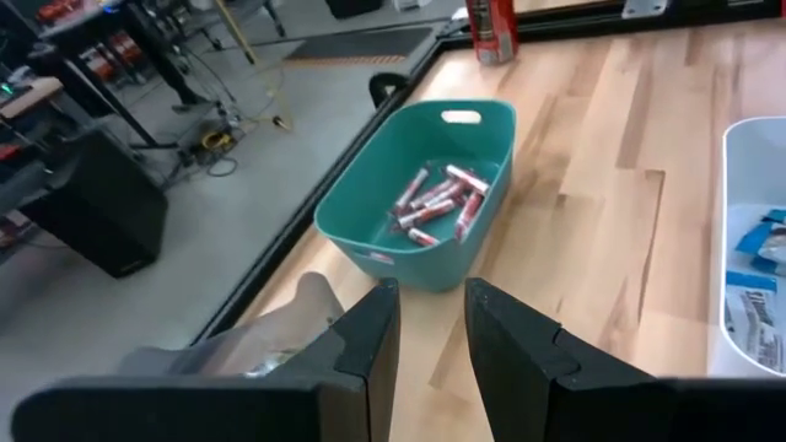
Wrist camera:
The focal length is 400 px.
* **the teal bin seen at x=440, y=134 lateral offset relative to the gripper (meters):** right by 0.039
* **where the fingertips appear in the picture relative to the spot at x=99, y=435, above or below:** above
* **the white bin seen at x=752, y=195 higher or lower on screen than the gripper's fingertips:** higher
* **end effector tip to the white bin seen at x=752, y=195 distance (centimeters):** 33.2
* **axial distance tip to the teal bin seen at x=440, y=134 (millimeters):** 375
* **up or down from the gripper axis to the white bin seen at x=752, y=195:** down
